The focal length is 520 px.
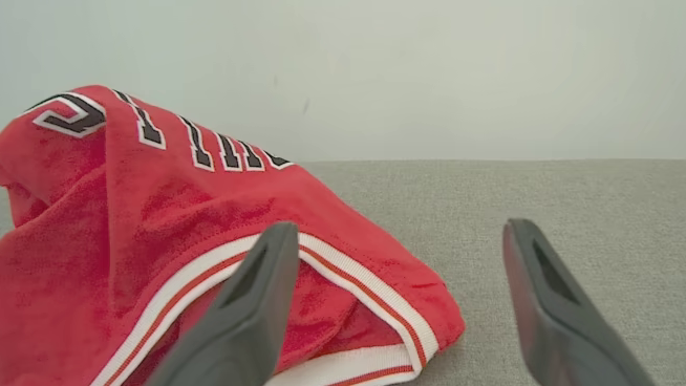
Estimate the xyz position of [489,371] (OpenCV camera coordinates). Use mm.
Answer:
(74, 90, 246)

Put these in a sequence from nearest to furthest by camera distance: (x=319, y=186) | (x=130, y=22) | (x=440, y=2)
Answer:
(x=319, y=186) → (x=440, y=2) → (x=130, y=22)

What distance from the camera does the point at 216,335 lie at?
8.3 cm

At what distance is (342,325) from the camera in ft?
0.818

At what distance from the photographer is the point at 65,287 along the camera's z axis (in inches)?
9.80

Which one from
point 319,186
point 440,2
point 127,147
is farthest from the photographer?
point 440,2

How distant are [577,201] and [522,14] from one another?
28.8 cm

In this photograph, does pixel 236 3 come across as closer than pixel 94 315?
No

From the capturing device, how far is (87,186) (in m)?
0.235

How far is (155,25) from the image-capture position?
2.170 ft

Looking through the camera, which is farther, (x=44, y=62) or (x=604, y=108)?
(x=44, y=62)

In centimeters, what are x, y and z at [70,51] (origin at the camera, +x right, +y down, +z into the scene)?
(-33.4, -17.4, 69.6)

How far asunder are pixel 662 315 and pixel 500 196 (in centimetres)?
16.1

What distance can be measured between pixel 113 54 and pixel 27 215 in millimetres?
493

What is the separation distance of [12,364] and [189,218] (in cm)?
10.4

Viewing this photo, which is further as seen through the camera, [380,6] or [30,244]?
[380,6]

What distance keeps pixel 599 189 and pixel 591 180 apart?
1.8 centimetres

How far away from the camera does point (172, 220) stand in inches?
9.28

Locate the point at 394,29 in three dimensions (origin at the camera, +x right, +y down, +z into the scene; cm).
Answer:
(6.3, -19.2, 61.1)

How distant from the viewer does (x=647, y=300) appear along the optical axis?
10.91 inches

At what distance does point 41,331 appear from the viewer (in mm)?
246

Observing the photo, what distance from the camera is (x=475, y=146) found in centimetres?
65.2

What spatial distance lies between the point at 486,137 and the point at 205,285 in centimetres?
48.8
